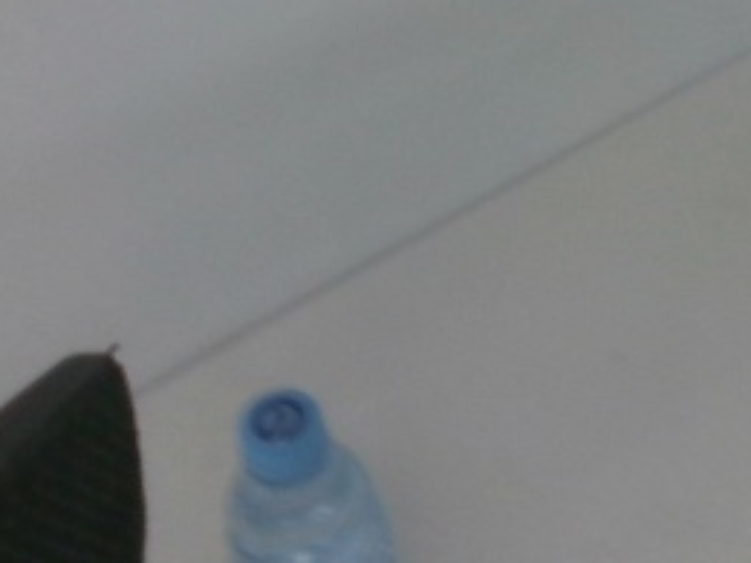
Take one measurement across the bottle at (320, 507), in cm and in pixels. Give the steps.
True size ≈ 5.8 cm
Endpoints: (228, 521), (376, 499)
Apparent size = √((376 − 228)² + (521 − 499)²) = 150 px
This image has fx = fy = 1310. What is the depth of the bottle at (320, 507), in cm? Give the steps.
Depth = focal length × true size ÷ apparent size = 1310 × 5.8 ÷ 150 = 50.7 cm
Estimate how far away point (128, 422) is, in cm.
11.5
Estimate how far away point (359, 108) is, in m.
0.690
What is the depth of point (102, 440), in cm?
10.7
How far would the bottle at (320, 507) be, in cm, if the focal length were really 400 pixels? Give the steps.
Depth = focal length × true size ÷ apparent size = 400 × 5.8 ÷ 150 = 15.5 cm
